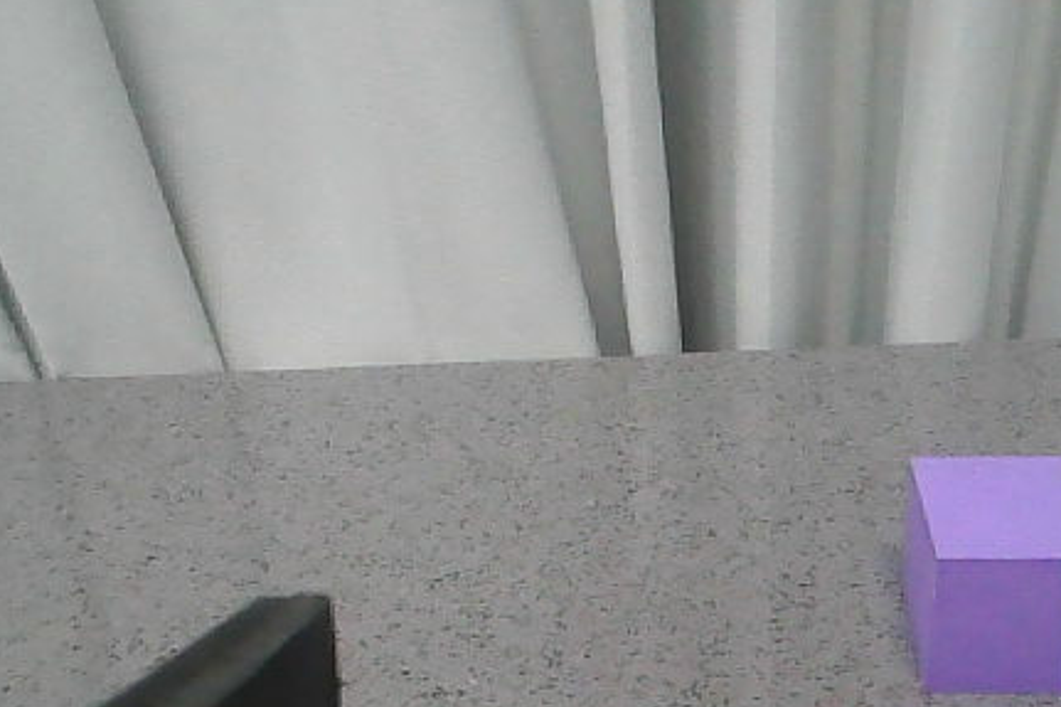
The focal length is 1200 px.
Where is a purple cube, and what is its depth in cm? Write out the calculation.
Pixel: (1005, 533)
Opposite edges: (1011, 456), (1011, 690)
Size in pixels = 690 - 456 = 234 px
True size ≈ 8.3 cm
Distance from the camera = focal length × true size / size in pixels = 1200 × 8.3 / 234 = 42.6 cm
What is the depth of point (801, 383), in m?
0.618
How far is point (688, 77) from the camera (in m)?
0.610
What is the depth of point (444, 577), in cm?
48.7
